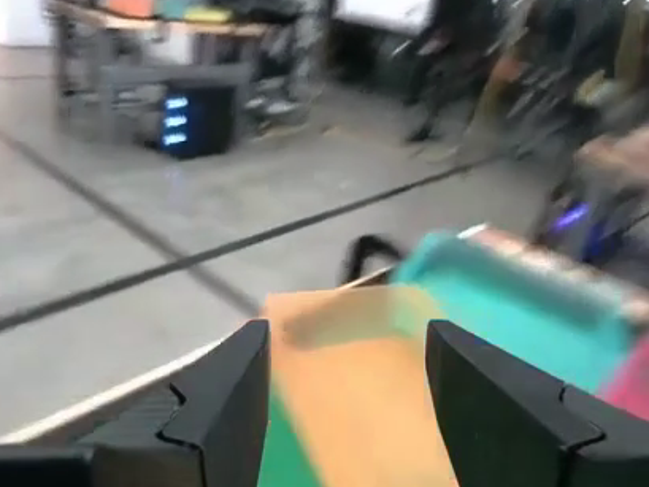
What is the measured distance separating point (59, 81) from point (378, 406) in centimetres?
363.4

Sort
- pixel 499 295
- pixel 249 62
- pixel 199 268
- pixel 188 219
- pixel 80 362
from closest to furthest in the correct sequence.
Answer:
pixel 499 295 → pixel 80 362 → pixel 199 268 → pixel 188 219 → pixel 249 62

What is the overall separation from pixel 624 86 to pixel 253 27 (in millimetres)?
2489

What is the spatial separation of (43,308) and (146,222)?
31.57 inches

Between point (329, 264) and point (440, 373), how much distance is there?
242.1 centimetres

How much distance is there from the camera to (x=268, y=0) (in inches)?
158.72

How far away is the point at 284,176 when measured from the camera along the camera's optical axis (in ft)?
11.334

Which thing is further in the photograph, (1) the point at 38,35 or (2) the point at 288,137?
(1) the point at 38,35

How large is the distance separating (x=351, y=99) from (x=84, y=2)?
3.301 m

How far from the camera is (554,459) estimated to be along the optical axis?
6.2 cm

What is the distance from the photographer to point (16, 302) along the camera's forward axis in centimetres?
183.1

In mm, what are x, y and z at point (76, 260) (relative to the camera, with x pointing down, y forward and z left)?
(74, 2144, 1060)

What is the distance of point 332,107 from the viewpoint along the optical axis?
5407 millimetres

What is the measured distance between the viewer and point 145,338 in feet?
5.873

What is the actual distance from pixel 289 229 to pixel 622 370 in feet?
7.444

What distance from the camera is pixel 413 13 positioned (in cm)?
510.1

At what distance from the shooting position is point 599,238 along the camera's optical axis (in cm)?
220.2

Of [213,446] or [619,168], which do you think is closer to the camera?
[213,446]

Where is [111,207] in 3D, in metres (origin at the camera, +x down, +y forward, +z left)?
(-0.191, 2.636, 1.113)

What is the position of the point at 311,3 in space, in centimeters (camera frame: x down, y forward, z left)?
(-199.2, 429.5, 11.2)

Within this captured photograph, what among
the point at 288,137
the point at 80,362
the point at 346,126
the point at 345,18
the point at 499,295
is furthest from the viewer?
the point at 345,18

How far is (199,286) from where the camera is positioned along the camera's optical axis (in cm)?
214.1

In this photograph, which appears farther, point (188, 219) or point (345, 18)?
point (345, 18)
